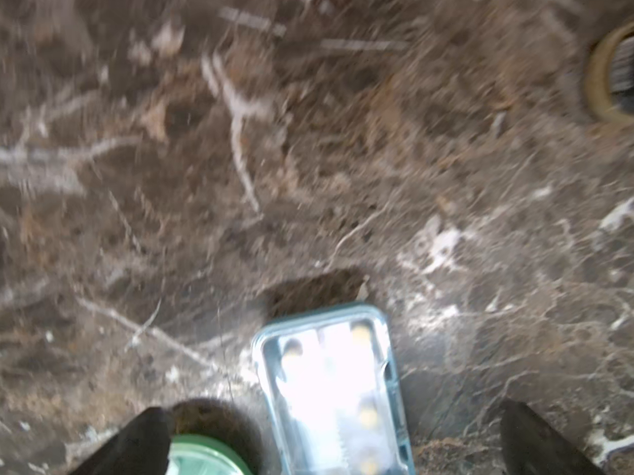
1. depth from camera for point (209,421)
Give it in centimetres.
20.2
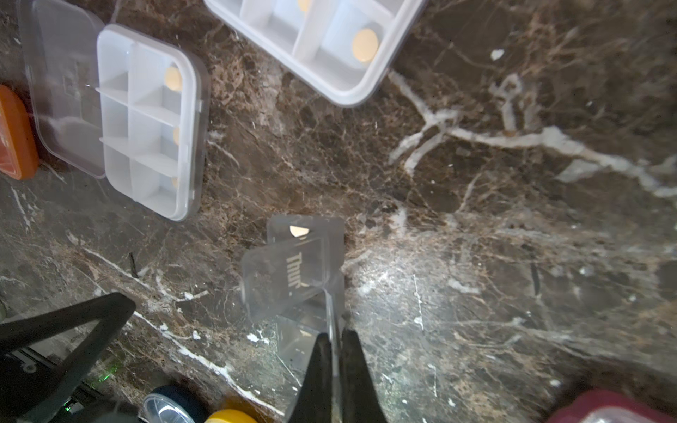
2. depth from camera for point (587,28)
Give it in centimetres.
8.5
